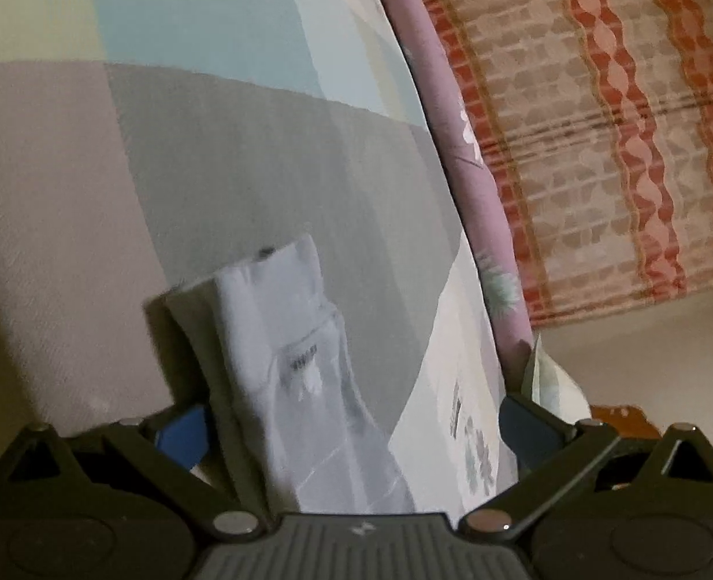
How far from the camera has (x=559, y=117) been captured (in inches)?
84.85

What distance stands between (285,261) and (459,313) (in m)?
0.468

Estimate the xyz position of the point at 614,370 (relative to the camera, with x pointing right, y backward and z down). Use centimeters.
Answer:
(158.5, -227.8, 49.4)

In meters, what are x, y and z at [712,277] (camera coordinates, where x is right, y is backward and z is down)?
(2.374, -2.152, -0.090)

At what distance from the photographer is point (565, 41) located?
1973 mm

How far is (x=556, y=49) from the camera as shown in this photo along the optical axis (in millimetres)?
2007

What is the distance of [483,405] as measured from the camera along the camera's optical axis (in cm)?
64.6

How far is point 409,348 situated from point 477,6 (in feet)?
8.166

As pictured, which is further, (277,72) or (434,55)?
(434,55)

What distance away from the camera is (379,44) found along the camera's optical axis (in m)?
0.601

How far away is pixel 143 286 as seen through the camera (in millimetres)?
117

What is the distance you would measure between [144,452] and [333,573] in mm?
50

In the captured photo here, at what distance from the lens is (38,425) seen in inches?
2.99

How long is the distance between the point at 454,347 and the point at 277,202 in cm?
36.1

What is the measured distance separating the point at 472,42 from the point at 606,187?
1163mm

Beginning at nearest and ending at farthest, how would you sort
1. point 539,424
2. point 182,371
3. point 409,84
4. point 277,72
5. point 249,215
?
1. point 539,424
2. point 182,371
3. point 249,215
4. point 277,72
5. point 409,84

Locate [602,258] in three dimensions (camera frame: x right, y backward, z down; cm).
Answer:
(152.6, -236.8, -20.2)

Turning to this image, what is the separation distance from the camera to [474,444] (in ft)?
1.627

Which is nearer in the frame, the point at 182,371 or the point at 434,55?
the point at 182,371

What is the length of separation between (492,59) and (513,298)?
1.785 metres

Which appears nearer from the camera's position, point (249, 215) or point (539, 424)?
point (539, 424)

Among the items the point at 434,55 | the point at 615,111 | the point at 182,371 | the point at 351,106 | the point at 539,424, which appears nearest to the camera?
the point at 539,424

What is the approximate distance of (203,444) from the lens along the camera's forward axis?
0.119 m
